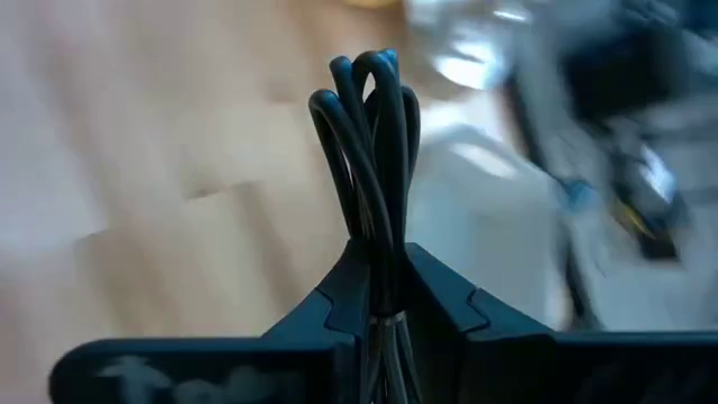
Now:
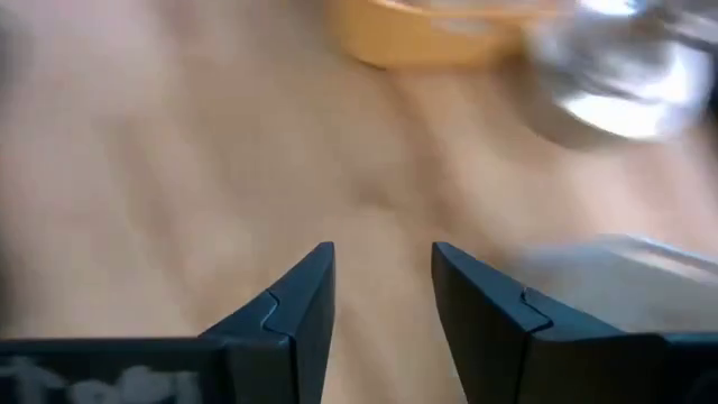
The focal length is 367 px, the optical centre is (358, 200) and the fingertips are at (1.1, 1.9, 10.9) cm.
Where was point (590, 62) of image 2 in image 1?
[447, 28]
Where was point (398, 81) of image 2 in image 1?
[308, 5]
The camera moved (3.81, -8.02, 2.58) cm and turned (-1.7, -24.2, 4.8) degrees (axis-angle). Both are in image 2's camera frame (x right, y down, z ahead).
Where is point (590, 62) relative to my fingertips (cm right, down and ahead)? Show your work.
Same point in image 1: (447, 28)
Lens distortion: small
Corrected for the turn = (447, 28) rotated by (1.7, 24.2, -4.8) degrees = (625, -42)
Parallax in y = -42 - 62 = -104 px
Pixels from centre = -42 - 200 = -242 px
Depth = (focal length × move down - pixels from centre × move ahead) / parallax = (367 × (-8.02) - (-242) × 2.58) / (-104) = (-2943.34 - (-624.36)) / (-104) = -2318.98 / (-104) = 22.3 cm
Right of the camera ≈ 14.3 cm
Down from the camera ≈ -8.5 cm
From the fingertips = (right, down, depth) - fingertips = (14.3, -8.5, 22.3) - (1.1, 1.9, 10.9) = (13.2, -10.4, 11.4) cm
Would closing now pinch that exact spot? no
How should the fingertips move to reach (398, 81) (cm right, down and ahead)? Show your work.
Same point in image 1: (308, 5)
Lens distortion: small
Corrected for the turn = (308, 5) rotated by (1.7, 24.2, -4.8) degrees = (449, -16)
Parallax in y = -16 - 81 = -97 px
Pixels from centre = -16 - 200 = -216 px
Depth = (focal length × move down - pixels from centre × move ahead) / parallax = (367 × (-8.02) - (-216) × 2.58) / (-97) = (-2943.34 - (-557.28)) / (-97) = -2386.06 / (-97) = 24.6 cm
Right of the camera = (x - centre x) × depth / focal length = (398 - 358) × 24.6 / 367 = 2.7 cm
Down from the camera = (y - centre y) × depth / focal length = (81 - 200) × 24.6 / 367 = -8.0 cm
From the fingertips = (right, down, depth) - fingertips = (2.7, -8.0, 24.6) - (1.1, 1.9, 10.9) = (1.6, -9.9, 13.7) cm
Would closing now pinch that exact spot? no
